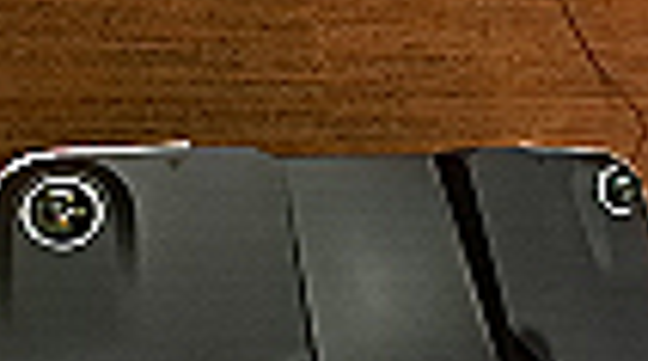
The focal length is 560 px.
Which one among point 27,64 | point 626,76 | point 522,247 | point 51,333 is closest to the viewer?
point 51,333

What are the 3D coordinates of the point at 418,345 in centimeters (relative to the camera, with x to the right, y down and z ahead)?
(8.7, 15.1, 49.3)

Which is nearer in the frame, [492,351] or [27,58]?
[492,351]

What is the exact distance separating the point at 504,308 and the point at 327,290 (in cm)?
16.8

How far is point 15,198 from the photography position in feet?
1.39

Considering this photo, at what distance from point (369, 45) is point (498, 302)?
49.6 centimetres

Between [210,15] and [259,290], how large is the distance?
482 mm

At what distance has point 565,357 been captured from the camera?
505mm

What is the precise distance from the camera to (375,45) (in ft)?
2.88

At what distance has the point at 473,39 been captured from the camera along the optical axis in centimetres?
93.4

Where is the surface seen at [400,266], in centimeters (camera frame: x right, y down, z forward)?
(7.4, 8.3, 52.7)

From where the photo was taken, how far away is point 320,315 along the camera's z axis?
486mm

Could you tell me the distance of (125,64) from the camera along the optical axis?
0.76 meters

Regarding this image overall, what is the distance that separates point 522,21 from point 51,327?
0.88m

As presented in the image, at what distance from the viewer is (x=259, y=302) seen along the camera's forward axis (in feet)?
1.47

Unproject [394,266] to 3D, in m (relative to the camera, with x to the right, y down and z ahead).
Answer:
(0.068, 0.083, 0.526)

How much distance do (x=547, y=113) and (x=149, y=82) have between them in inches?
25.25

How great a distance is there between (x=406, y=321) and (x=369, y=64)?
1.571 feet

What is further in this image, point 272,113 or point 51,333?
point 272,113

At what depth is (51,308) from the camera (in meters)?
0.41

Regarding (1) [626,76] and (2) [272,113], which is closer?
(2) [272,113]

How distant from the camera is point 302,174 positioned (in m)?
0.55

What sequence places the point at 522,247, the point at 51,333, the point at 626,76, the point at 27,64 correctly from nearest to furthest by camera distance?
the point at 51,333 → the point at 522,247 → the point at 27,64 → the point at 626,76
